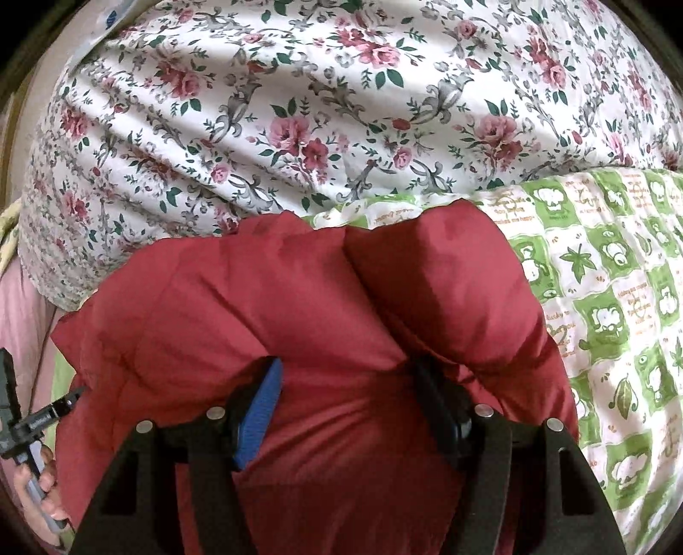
The surface at 275,382 from the surface at 251,121, distance?
17.1 cm
Find out if the surface at 251,121 is farther than 11 cm from the camera
yes
Next: the surface at 282,346 or the surface at 424,157, which is closer to the camera?
the surface at 282,346
